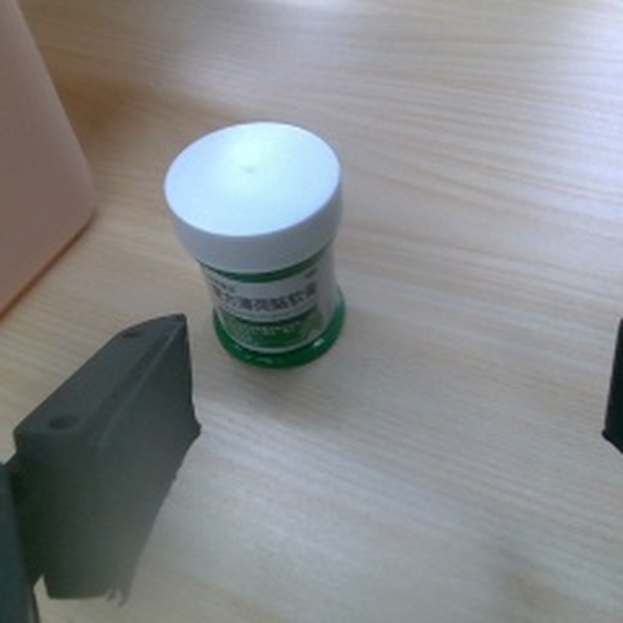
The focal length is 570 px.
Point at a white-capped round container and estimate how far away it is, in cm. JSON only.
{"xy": [253, 180], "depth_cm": 12.7}
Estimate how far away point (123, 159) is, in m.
0.220
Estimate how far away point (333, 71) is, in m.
0.257
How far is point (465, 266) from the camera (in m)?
0.183
